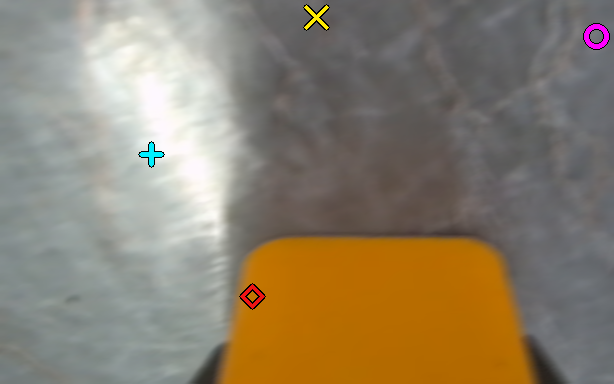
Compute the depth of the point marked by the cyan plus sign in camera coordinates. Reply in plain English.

Maybe 0.077 meters.

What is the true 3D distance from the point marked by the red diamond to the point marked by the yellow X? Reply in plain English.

I'd say 0.042 meters.

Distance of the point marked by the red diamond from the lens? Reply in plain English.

Roughly 0.079 meters.

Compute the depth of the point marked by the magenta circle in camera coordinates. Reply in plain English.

Close to 0.060 meters.

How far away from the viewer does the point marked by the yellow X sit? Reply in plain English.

Somewhere near 0.061 meters.

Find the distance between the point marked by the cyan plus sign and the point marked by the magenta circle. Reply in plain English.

0.070 meters

